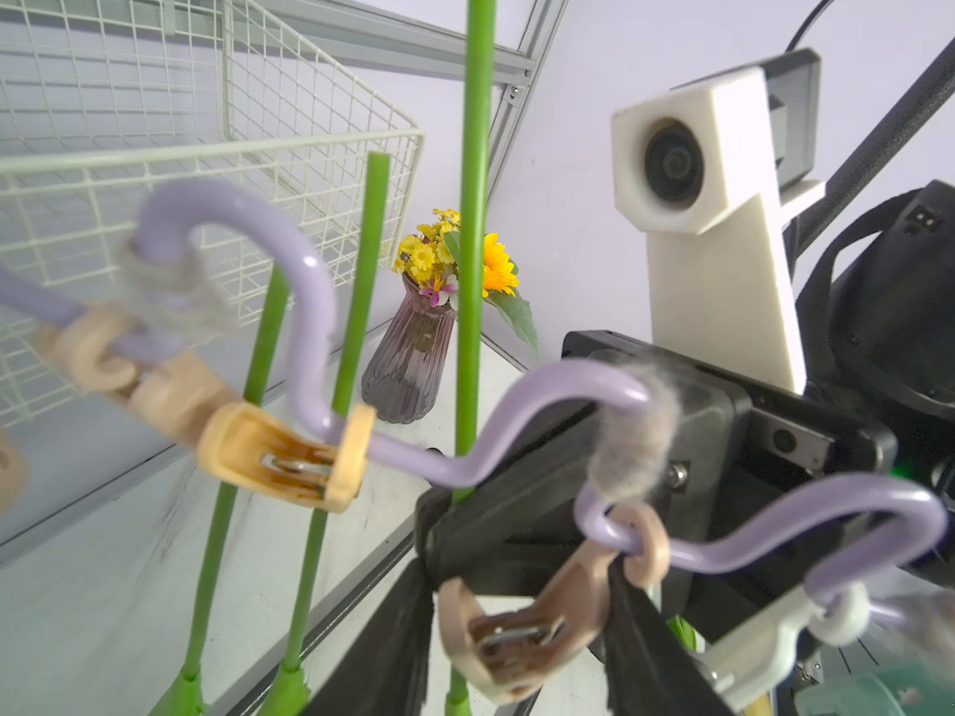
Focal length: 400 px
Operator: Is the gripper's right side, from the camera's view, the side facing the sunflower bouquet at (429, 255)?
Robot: No.
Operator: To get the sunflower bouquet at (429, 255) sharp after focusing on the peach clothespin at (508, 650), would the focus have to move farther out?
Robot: Yes.
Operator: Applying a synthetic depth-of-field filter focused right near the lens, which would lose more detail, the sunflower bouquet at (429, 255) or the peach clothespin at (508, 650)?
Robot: The sunflower bouquet.
